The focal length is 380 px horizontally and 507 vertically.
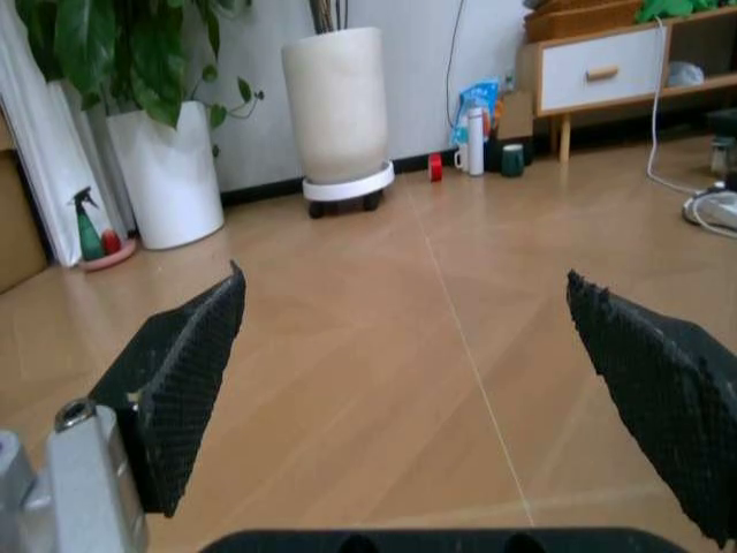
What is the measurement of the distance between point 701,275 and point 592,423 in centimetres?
49.8

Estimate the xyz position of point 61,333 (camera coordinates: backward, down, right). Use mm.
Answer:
(-1059, 116, -878)

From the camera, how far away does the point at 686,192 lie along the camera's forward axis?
1163 millimetres

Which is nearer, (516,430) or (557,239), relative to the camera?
(516,430)

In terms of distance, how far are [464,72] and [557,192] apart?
0.758 m

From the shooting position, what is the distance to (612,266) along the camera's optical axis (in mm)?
881

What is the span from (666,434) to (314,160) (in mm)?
1459

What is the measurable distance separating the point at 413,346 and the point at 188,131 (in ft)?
4.034

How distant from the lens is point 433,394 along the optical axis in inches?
25.07

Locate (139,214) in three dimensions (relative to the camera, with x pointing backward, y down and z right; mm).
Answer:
(-1527, -202, -935)

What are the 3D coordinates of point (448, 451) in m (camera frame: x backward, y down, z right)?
(-0.540, 0.187, 0.121)

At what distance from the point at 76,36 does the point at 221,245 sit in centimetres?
68.3

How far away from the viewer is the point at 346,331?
2.754ft

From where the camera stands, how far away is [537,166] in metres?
1.690

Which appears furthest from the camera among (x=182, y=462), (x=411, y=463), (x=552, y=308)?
(x=552, y=308)

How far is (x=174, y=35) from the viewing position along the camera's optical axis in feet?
4.354

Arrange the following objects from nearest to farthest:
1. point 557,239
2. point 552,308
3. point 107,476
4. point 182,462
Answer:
point 107,476
point 182,462
point 552,308
point 557,239

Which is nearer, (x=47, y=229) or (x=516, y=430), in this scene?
(x=516, y=430)

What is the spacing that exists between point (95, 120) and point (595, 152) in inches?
90.35

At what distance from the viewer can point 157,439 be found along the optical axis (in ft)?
0.244

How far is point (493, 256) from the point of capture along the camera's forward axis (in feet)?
3.364

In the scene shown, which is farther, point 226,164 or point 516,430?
point 226,164

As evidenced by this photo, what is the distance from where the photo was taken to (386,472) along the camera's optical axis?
1.732ft
